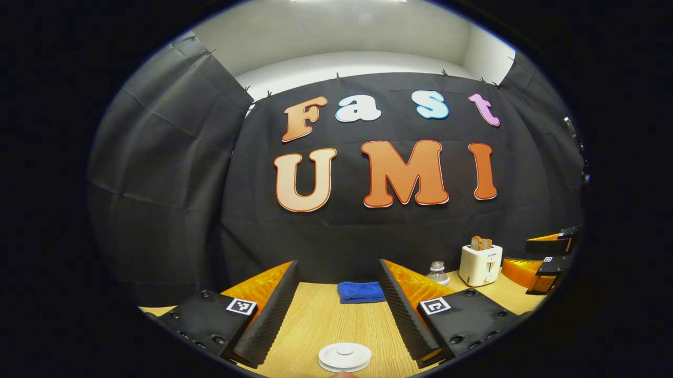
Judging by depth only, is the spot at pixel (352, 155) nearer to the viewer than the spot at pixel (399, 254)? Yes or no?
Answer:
No.
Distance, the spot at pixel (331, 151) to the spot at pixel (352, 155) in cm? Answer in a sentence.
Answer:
The estimated distance from the spot at pixel (352, 155) to the spot at pixel (331, 151) is 10.4 centimeters.
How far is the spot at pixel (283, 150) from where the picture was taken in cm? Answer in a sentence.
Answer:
The spot at pixel (283, 150) has a depth from the camera of 86.7 centimeters.
